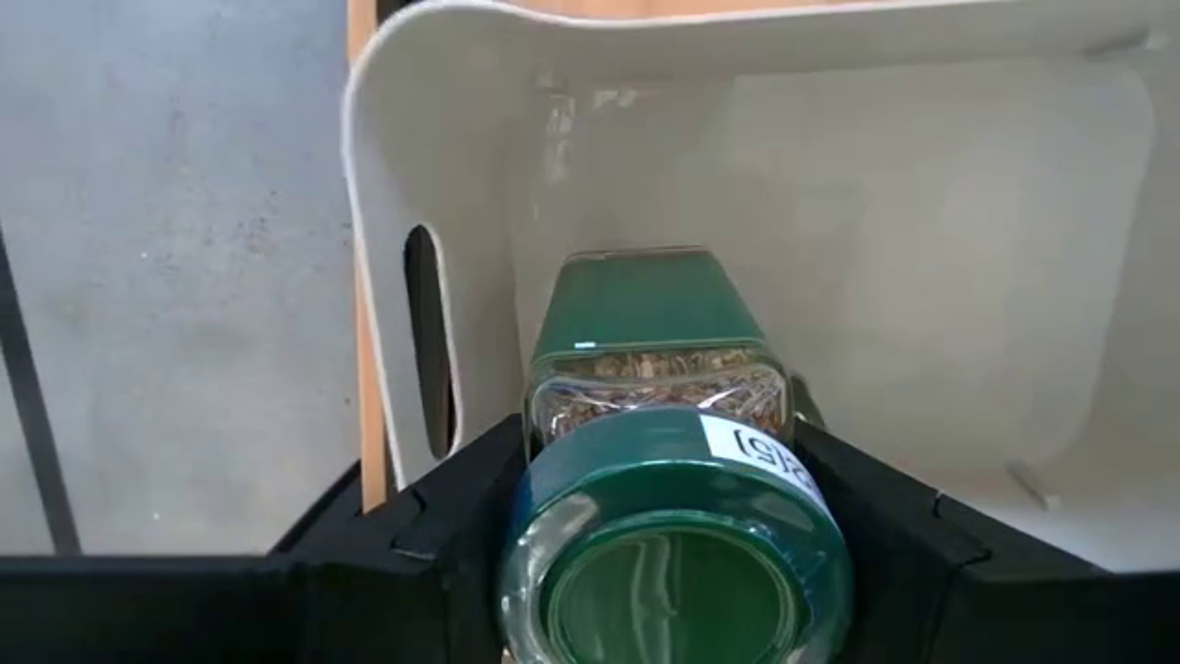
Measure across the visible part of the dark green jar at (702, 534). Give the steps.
Actual size ~ 3.8 cm
Edge pixels: (509, 534), (839, 534)
Apparent size = 839 - 509 = 330 px
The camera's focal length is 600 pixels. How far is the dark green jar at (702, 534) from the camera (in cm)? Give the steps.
Distance = focal length * actual size / apparent size = 600 * 3.8 / 330 = 6.9 cm
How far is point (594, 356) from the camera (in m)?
0.093
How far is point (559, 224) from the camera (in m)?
0.184
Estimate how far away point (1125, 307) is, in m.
0.173
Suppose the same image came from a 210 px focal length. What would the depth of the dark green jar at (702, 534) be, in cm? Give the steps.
Distance = focal length * actual size / apparent size = 210 * 3.8 / 330 = 2.4 cm
